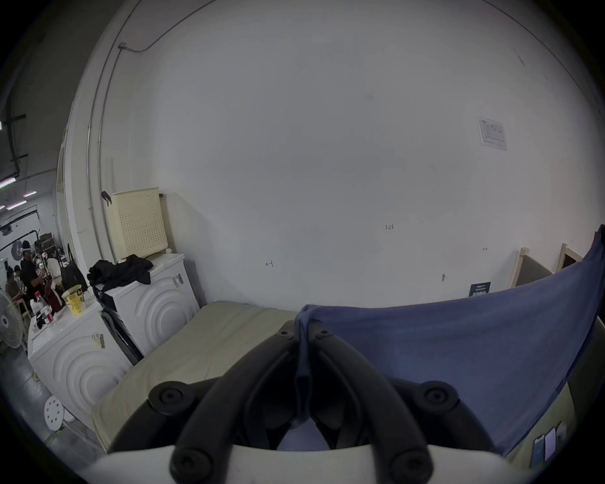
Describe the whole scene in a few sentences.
A dark gripper holds up a piece of blue fabric above a beige mattress set against a large white wall. On the left are two white appliances that look like washing machines, with dark cloth and a few small items on top. Farther back on the left, people can be seen in a workshop-like space.
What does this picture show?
A robotic gripper holds a blue cloth over a mattress in a white-walled room with white appliances on the left.
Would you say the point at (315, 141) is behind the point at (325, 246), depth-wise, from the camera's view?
No.
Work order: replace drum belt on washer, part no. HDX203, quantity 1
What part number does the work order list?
HDX203
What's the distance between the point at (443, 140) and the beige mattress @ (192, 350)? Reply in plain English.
I'd say 155.9cm.
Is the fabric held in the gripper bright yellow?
No, it's blue.
